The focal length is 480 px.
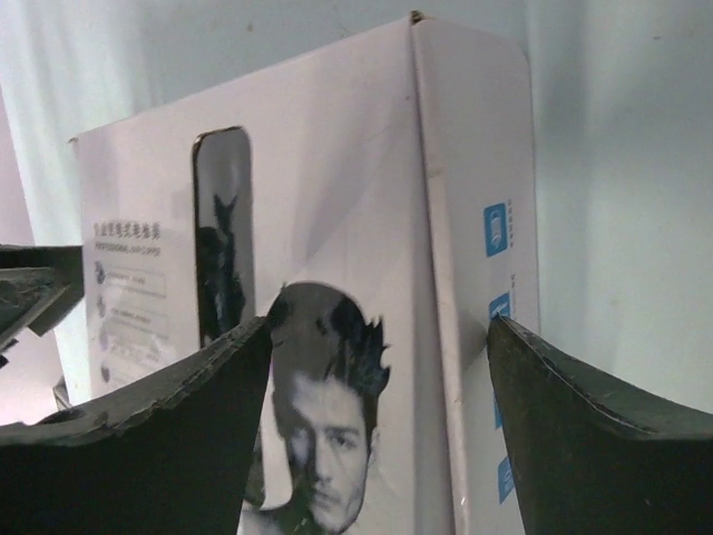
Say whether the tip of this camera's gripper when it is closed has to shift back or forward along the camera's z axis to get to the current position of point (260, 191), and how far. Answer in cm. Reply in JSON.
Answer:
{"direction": "forward", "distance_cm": 2.2}

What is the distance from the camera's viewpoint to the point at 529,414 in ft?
0.344

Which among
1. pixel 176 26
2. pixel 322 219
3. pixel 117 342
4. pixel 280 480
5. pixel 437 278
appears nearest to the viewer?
pixel 437 278

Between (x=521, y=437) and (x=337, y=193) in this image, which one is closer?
(x=521, y=437)

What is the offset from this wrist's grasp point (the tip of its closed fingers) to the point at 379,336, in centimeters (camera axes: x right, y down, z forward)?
(0.0, 0.2, -1.0)

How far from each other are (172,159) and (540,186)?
15.5cm

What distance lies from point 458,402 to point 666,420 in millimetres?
72

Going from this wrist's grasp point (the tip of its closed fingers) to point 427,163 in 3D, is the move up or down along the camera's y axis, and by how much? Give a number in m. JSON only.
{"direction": "up", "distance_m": 0.045}

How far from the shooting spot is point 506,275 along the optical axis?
155mm

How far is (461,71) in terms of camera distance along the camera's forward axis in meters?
0.133

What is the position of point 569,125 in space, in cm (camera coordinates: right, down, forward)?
(7.3, -4.9, 16.0)

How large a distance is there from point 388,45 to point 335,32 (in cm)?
11.1

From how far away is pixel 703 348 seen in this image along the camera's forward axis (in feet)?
0.478

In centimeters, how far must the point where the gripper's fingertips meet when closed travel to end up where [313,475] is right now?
6.0

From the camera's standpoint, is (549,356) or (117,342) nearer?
(549,356)

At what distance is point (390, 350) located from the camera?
138mm

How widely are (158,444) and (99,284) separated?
0.244m

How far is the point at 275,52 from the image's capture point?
0.833ft

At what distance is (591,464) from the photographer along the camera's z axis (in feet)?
0.245

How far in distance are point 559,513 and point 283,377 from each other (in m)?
0.105

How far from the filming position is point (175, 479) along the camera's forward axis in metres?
0.081

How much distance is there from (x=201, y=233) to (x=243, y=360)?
0.098m

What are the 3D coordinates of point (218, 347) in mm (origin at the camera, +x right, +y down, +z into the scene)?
(-32, 19, 115)

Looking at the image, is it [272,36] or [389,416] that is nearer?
[389,416]

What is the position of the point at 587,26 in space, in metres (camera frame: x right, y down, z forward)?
(0.074, -0.077, 0.149)

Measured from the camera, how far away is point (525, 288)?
168mm

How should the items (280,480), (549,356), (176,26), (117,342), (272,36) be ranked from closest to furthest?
(549,356) < (280,480) < (272,36) < (117,342) < (176,26)
